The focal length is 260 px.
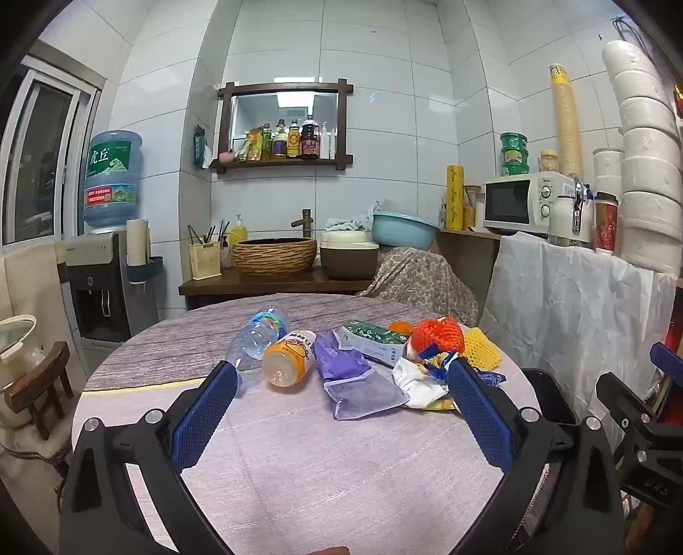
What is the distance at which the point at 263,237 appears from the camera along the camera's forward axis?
1.355 metres

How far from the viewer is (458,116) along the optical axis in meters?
1.300

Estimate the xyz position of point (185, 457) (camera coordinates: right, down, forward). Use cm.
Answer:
(-5.0, 5.5, 5.9)

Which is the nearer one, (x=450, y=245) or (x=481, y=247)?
(x=481, y=247)

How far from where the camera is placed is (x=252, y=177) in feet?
4.171

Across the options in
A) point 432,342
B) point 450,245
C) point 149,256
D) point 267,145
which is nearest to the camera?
point 432,342

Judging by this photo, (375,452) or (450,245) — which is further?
(450,245)

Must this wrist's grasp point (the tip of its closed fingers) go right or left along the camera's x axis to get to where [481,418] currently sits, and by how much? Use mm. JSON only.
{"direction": "right", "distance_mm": 48}

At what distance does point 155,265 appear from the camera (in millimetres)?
807

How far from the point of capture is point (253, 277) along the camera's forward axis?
41.15 inches

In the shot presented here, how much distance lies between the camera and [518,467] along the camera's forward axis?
0.042 metres

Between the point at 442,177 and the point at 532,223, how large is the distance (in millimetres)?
768

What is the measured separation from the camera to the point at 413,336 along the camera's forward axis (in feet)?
1.293

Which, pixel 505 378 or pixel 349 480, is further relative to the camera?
pixel 505 378

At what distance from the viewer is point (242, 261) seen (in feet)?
3.307

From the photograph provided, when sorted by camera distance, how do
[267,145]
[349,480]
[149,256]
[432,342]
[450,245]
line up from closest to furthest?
[349,480], [432,342], [149,256], [267,145], [450,245]

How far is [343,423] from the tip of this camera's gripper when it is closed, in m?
0.201

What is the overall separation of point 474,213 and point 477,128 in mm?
527

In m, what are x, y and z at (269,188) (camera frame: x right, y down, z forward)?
(-0.391, -0.521, 1.301)

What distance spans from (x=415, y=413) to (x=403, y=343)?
0.118 m

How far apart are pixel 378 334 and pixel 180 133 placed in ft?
3.612

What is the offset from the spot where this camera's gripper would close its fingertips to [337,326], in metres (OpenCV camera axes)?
(-0.010, 0.054, 0.437)

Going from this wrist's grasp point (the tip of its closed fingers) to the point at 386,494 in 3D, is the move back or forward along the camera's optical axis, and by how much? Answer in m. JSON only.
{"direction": "forward", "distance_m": 0.053}

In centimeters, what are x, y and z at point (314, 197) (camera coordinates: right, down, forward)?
(-14.9, -47.9, 135.1)

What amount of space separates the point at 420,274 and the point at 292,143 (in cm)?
90.3

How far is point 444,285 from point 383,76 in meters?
1.304

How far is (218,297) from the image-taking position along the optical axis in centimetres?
100.1
